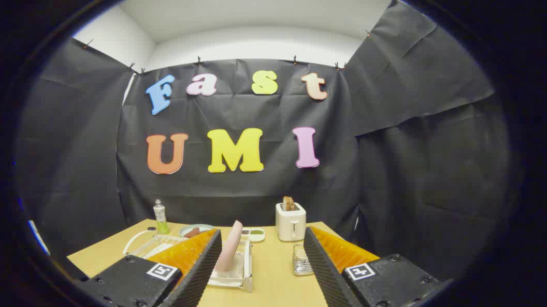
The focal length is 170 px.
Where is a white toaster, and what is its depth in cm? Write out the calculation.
Pixel: (290, 222)
Edge pixels: (275, 221), (305, 221)
Apparent size = 305 − 275 = 30 px
Physical size ≈ 13.2 cm
Distance = focal length × physical size ÷ apparent size = 170 × 13.2 ÷ 30 = 74.8 cm
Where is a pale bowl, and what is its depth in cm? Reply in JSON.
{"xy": [196, 230], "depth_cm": 74.3}
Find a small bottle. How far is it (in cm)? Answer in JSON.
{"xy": [160, 217], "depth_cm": 67.4}
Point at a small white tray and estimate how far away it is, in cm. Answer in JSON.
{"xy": [255, 233], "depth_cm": 77.0}
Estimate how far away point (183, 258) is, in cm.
8.1
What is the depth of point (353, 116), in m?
1.08
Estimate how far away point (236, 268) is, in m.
0.44
